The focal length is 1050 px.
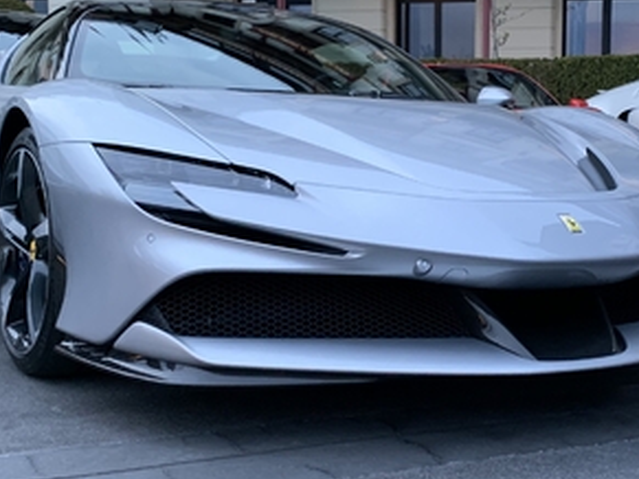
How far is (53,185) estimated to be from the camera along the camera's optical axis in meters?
2.87

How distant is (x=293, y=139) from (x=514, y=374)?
877 millimetres

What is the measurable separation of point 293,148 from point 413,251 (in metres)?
0.50

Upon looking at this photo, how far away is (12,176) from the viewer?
3401 mm

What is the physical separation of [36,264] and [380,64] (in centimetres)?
149

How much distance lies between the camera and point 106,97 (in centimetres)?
300

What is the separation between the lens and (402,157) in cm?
277

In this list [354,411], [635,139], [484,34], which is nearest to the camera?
[354,411]

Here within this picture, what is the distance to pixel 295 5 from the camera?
19.8m

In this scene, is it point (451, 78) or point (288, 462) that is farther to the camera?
point (451, 78)

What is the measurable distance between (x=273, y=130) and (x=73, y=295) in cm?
67

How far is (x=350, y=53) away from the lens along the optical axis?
3936 millimetres

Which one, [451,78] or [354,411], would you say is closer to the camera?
[354,411]

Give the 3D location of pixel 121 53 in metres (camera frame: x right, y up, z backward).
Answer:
(-0.65, 0.62, -3.53)

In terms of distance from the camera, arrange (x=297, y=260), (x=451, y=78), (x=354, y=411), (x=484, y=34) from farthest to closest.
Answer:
(x=484, y=34) → (x=451, y=78) → (x=354, y=411) → (x=297, y=260)

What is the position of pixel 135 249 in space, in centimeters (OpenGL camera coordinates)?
(-43, -2, -254)

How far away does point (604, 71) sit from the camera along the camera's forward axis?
576 inches

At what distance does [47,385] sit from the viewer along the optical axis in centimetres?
321

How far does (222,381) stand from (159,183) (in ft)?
1.65

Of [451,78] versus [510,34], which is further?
[510,34]

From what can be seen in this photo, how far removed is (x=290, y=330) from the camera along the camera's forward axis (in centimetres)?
252

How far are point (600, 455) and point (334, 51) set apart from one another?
6.37ft

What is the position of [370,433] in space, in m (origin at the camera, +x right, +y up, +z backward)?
(0.13, -0.50, -2.75)
